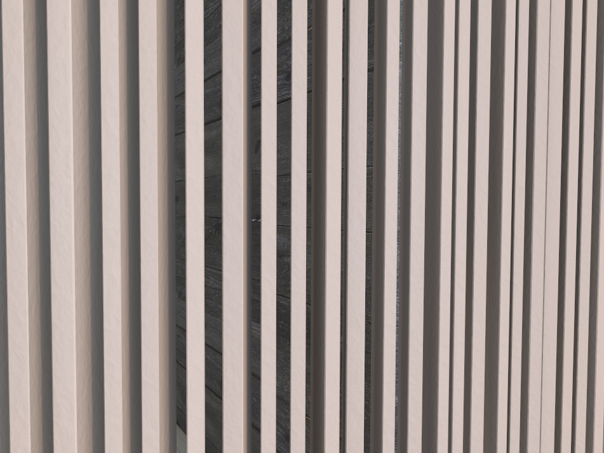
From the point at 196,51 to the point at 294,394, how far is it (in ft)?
0.91

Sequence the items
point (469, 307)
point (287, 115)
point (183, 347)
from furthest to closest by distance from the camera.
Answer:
1. point (183, 347)
2. point (287, 115)
3. point (469, 307)

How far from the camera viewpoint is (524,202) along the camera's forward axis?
2.01ft

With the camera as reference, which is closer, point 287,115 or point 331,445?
point 331,445

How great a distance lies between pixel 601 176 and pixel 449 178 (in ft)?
0.79

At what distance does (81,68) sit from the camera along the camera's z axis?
0.38m

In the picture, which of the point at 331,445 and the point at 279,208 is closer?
the point at 331,445

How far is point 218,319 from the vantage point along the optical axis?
80.1 inches

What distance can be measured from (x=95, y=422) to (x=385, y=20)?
40 cm

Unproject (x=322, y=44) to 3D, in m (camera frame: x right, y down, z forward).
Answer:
(0.02, -0.15, 0.48)

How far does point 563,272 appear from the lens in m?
0.63

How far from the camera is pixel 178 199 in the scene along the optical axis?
96.1 inches

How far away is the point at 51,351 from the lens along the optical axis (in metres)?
0.41

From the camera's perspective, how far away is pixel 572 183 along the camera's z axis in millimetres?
621

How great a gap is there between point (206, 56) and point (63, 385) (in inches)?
74.5

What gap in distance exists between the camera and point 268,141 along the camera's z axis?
0.44 metres

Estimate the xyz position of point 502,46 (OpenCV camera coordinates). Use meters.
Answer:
(0.20, -0.18, 0.57)

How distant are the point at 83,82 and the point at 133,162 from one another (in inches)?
2.6

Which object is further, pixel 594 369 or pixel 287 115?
pixel 287 115

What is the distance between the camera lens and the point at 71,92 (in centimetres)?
37

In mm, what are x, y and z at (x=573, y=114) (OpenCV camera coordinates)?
(299, -124, 618)

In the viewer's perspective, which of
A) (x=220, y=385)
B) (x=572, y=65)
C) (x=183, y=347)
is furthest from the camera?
(x=183, y=347)

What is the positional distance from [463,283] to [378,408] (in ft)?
0.48
